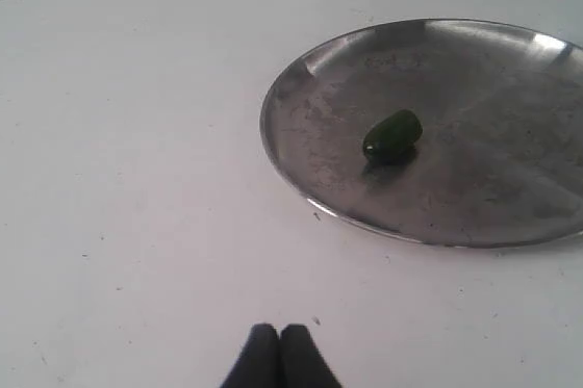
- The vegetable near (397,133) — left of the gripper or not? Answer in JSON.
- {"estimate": false}
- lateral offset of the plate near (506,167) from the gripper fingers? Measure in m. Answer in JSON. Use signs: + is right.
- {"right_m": 0.142}
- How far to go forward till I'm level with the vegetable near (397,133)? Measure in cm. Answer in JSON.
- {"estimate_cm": 22.1}
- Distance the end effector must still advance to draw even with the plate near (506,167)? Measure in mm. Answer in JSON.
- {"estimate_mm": 208}
